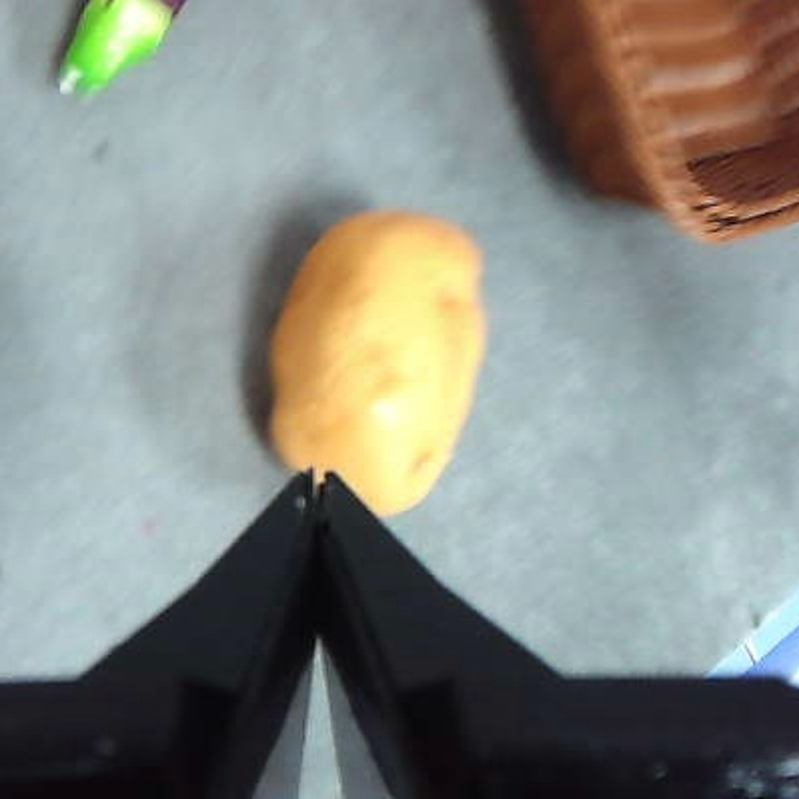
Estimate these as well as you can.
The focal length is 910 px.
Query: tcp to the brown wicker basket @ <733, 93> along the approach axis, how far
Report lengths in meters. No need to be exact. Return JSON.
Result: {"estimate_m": 0.33}
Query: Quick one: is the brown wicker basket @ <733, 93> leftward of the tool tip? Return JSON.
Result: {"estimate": false}
